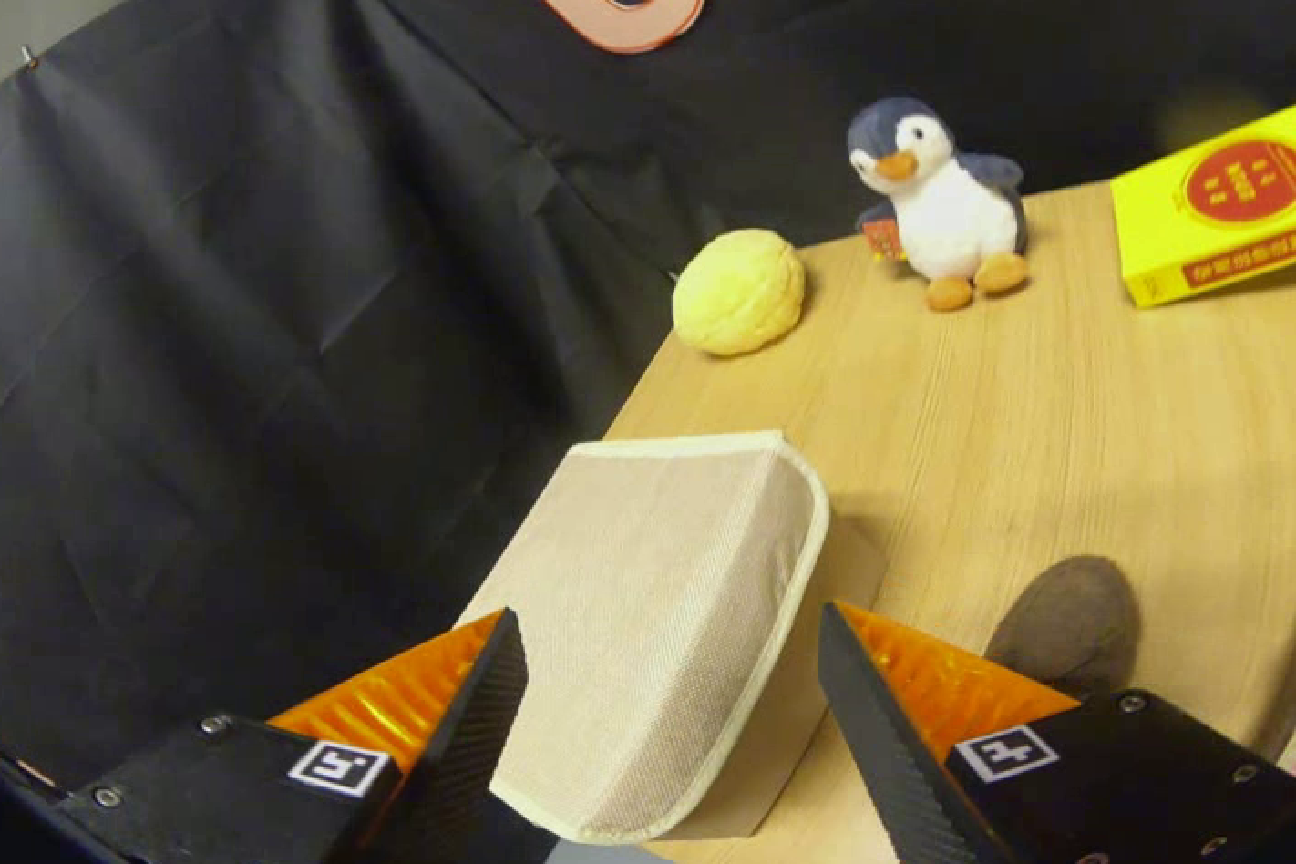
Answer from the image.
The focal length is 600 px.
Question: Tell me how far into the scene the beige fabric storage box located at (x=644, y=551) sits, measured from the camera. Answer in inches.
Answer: Approx. 12.1 inches

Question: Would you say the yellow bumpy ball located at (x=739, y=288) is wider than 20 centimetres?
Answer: No

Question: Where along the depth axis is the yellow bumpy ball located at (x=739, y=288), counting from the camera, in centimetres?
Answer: Approx. 67.1 centimetres

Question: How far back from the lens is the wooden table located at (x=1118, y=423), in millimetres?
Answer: Approx. 346 millimetres

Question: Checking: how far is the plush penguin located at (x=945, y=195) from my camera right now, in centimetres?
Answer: Approx. 51.9 centimetres

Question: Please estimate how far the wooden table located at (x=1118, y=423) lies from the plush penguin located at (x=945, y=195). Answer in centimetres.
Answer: Approx. 30.4 centimetres

